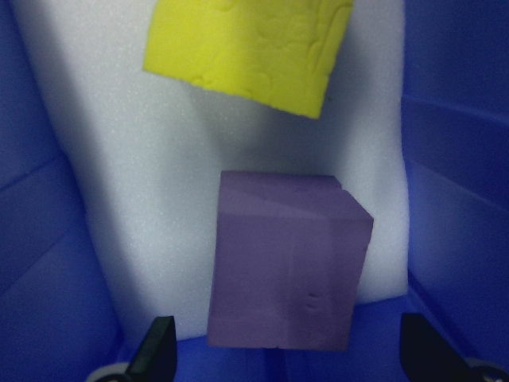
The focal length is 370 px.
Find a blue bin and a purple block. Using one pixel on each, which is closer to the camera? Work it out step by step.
Blue bin: at (60, 332), depth ≈ 15.9 cm
Purple block: at (294, 232), depth ≈ 13.7 cm
Comparison: 13.7 < 15.9
Closer to the camera: purple block
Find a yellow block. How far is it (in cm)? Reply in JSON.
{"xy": [267, 52], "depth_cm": 11.5}
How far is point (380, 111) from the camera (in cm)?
18.5
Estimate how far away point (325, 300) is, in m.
0.146
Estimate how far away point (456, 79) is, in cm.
14.1
